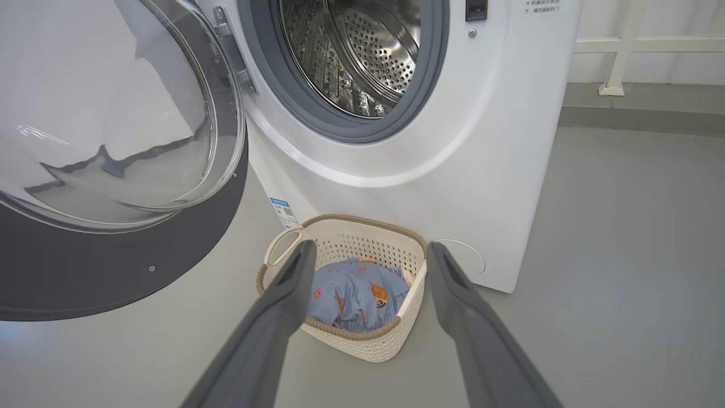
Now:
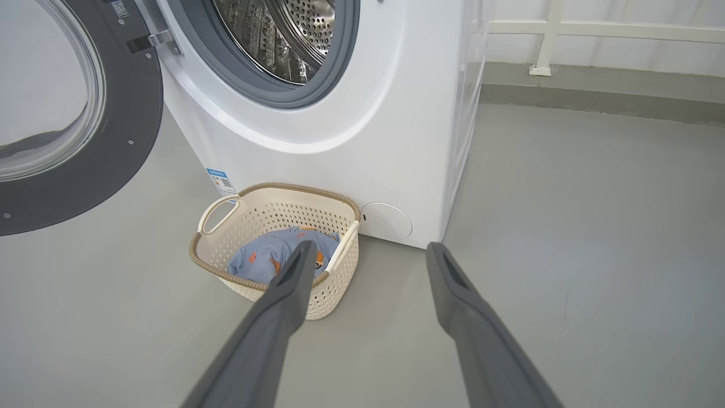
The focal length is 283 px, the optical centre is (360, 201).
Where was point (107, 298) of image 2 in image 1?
[174, 325]
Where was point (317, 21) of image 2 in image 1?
[379, 53]
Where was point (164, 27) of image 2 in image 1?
[242, 67]
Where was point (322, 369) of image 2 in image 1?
out of view
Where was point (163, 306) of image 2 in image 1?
[227, 337]
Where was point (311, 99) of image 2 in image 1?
[387, 133]
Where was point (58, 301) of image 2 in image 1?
[128, 325]
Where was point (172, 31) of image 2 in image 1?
[249, 70]
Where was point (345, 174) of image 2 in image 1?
[416, 208]
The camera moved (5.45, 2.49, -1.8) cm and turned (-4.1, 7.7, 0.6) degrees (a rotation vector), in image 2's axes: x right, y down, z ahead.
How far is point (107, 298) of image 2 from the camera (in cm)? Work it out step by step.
In image 1: (174, 325)
Lens distortion: too large to triangulate
Depth by eye ≈ 57.4 cm
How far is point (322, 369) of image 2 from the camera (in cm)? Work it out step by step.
In image 1: out of view, so can't triangulate
Depth by eye ≈ 42.7 cm
